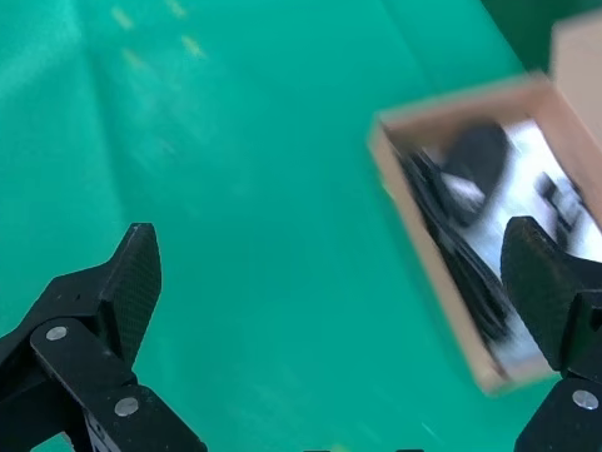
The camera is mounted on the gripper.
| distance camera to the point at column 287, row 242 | 495 mm |
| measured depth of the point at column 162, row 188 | 511 mm |
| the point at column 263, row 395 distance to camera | 433 mm |
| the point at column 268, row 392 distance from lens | 434 mm |
